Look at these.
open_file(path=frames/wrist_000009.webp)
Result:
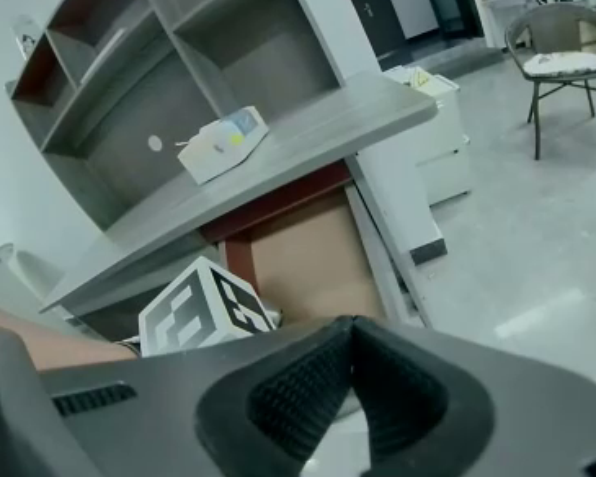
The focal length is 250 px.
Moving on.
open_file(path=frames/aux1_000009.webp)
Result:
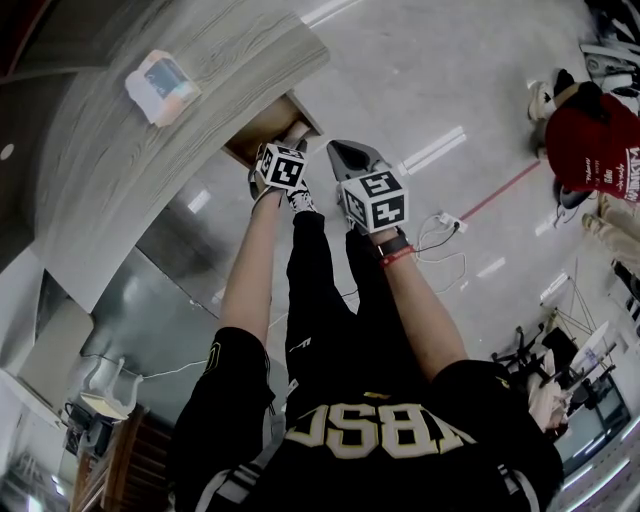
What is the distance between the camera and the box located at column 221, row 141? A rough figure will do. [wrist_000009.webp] 12 inches
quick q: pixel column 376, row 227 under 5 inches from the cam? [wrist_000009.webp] No
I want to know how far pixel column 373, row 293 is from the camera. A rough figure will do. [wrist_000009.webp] 11 inches
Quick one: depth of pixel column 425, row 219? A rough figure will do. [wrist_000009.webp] 30 inches
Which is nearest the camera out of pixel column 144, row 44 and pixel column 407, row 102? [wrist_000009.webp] Pixel column 407, row 102
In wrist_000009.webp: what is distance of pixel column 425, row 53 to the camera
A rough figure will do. 90 inches
